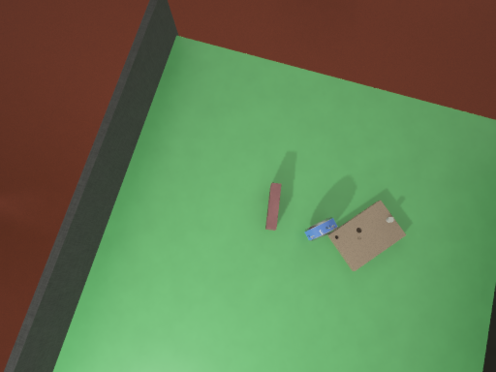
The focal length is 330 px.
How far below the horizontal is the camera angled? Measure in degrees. 79
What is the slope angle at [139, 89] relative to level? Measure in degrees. 90
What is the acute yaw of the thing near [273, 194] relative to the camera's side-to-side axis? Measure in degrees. 83
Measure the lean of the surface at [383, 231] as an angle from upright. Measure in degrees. 90
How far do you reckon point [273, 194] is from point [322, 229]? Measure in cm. 16
